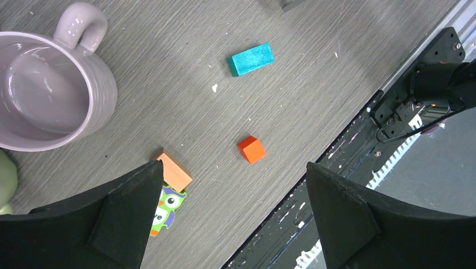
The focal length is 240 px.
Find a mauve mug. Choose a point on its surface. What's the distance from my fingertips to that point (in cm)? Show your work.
Where the fingertips would meet: at (233, 165), depth ≈ 14.9 cm
Mauve mug: at (58, 89), depth ≈ 25.6 cm
Forward = object depth - fingertip depth = 25.6 - 14.9 = 10.7 cm
Right of the fingertips ≈ -18.9 cm
Down from the fingertips ≈ -6.7 cm
Distance = √(forward² + right² + down²) = √(10.7² + (-18.9)² + (-6.7)²) = 22.7 cm
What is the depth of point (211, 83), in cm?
30.4
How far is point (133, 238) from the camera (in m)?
0.11
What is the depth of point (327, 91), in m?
0.36
